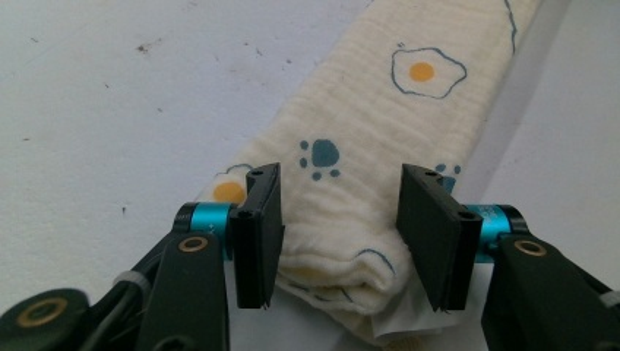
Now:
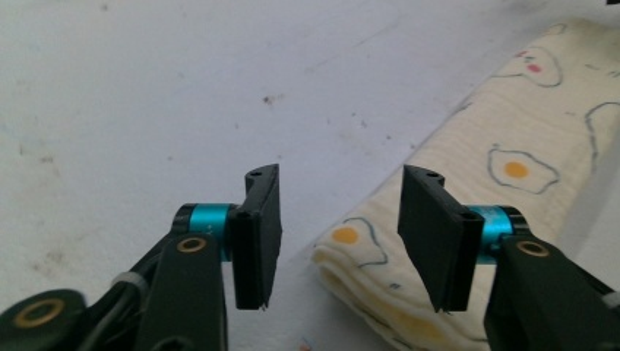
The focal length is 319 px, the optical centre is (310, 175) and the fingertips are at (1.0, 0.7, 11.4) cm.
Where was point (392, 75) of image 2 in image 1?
out of view
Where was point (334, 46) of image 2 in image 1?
out of view
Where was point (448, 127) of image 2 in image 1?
[347, 32]
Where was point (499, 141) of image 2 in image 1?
[405, 39]
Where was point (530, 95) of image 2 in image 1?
out of view
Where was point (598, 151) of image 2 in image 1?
[517, 28]
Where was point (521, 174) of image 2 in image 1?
[427, 76]
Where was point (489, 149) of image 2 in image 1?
[392, 52]
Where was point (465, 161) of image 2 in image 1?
[364, 70]
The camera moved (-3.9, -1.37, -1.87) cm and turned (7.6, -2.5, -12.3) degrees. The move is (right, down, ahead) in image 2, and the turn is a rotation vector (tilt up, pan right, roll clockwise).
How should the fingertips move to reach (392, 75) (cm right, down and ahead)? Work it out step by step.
Match in image 1: out of view, so can't triangulate
Estimated depth ~ 21.6 cm
Right of the camera = (x - centre x) * depth / focal length = (392 - 310) * 21.6 / 319 = 5.6 cm
Down from the camera = (y - centre y) * depth / focal length = (75 - 175) * 21.6 / 319 = -6.8 cm
From the fingertips = (right, down, depth) - fingertips = (5.6, -6.8, 21.6) - (1.0, 0.7, 11.4) = (4.6, -7.5, 10.2) cm
Would closing now pinch that exact spot? no
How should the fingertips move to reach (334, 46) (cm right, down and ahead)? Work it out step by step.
Match in image 1: out of view, so can't triangulate
Estimated depth ~ 23.0 cm
Right of the camera = (x - centre x) * depth / focal length = (334 - 310) * 23.0 / 319 = 1.7 cm
Down from the camera = (y - centre y) * depth / focal length = (46 - 175) * 23.0 / 319 = -9.3 cm
From the fingertips = (right, down, depth) - fingertips = (1.7, -9.3, 23.0) - (1.0, 0.7, 11.4) = (0.7, -10.0, 11.6) cm
Would closing now pinch that exact spot? no
